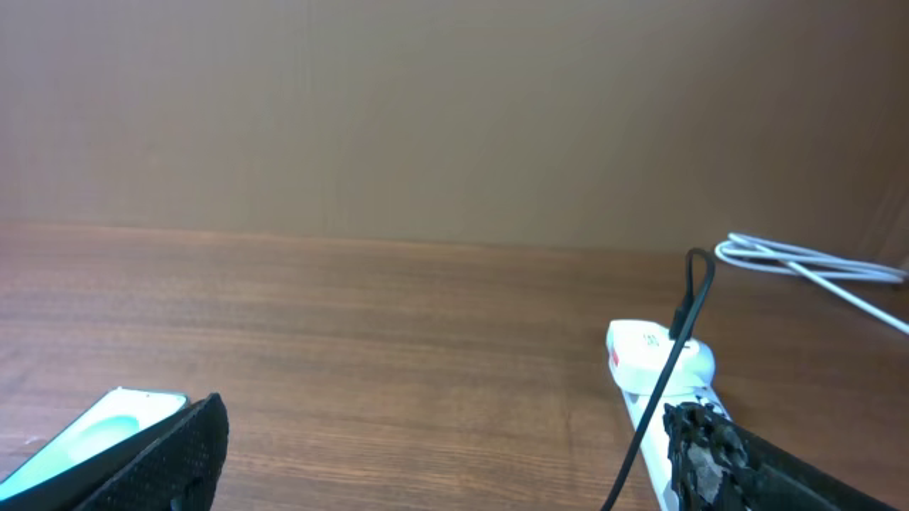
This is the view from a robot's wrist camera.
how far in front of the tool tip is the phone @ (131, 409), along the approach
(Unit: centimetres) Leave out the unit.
18.6
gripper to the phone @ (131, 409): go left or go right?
left
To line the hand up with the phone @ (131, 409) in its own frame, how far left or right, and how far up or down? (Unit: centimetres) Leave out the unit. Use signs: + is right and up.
[-23.7, -17.4]
